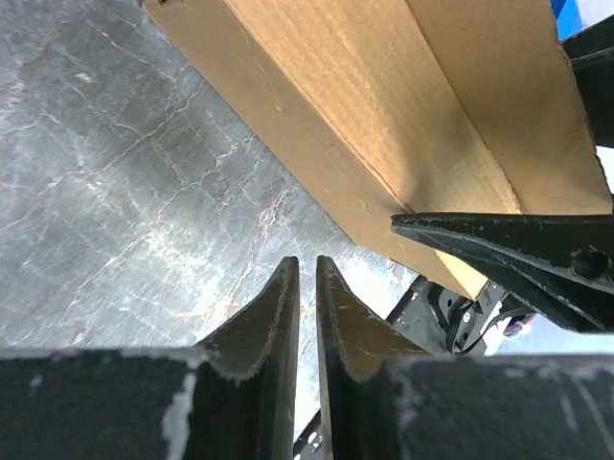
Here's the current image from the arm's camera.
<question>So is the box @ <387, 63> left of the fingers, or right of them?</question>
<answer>right</answer>
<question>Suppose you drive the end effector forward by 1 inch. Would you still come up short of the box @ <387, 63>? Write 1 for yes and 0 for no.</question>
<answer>1</answer>
